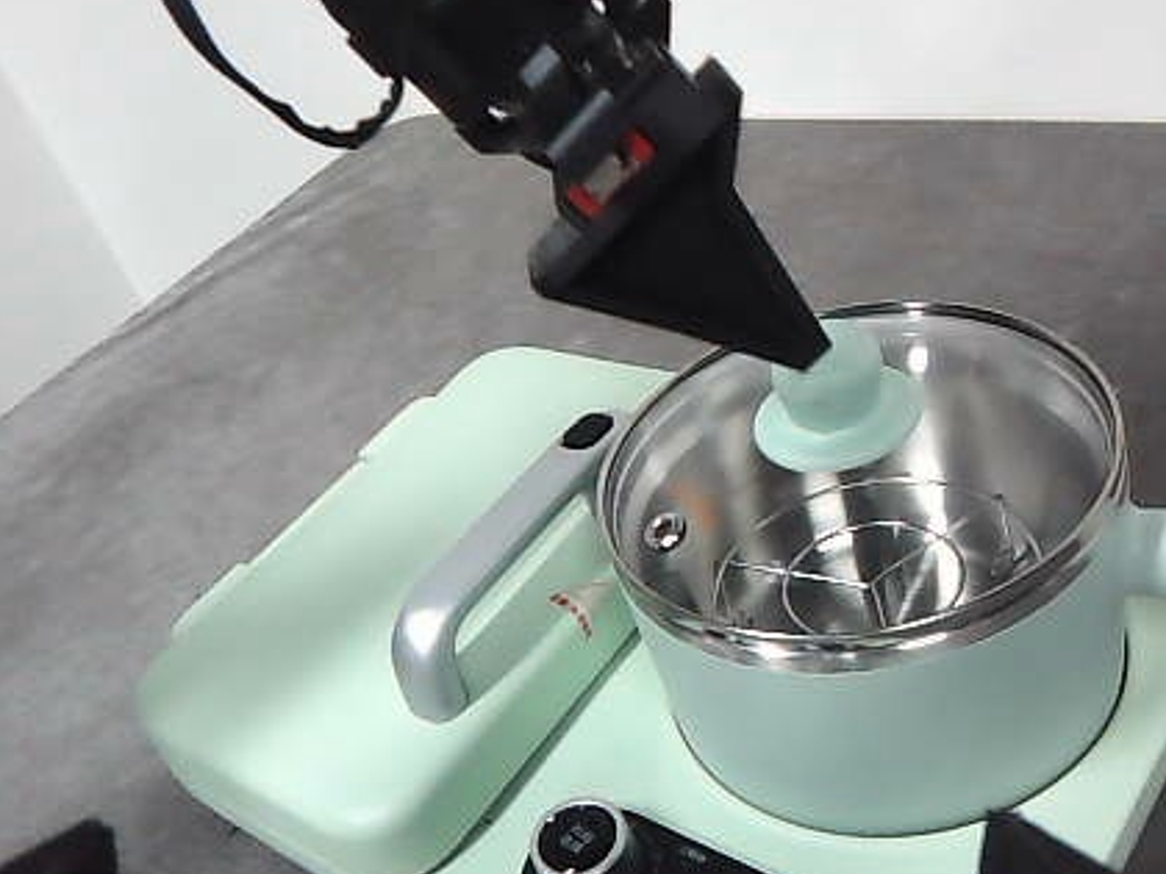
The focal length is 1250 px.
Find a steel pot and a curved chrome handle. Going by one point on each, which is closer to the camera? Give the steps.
Steel pot: pixel (898, 672), depth: about 33.6 cm
Curved chrome handle: pixel (423, 645), depth: about 42.6 cm
Compare the depths: 33.6 < 42.6
Closer to the camera: steel pot
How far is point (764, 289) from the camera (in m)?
0.329
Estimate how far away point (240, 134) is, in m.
1.295
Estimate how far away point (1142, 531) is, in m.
0.357
